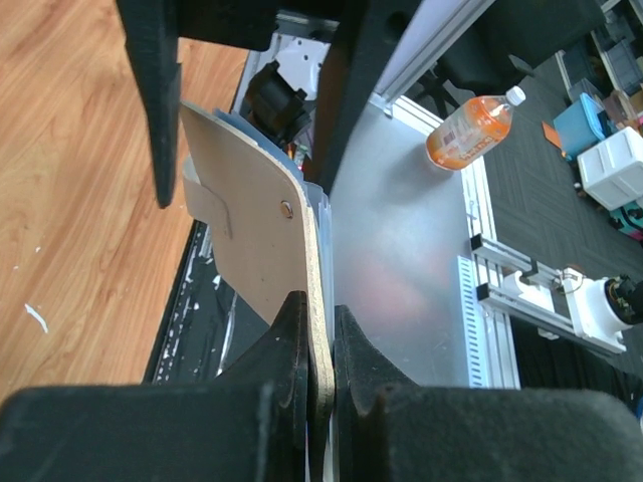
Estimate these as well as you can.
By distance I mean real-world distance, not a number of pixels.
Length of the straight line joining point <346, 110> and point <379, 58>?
0.8 inches.
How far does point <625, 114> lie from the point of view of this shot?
154.8 inches.
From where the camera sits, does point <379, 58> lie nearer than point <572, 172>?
Yes.
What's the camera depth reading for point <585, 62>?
180.7 inches.
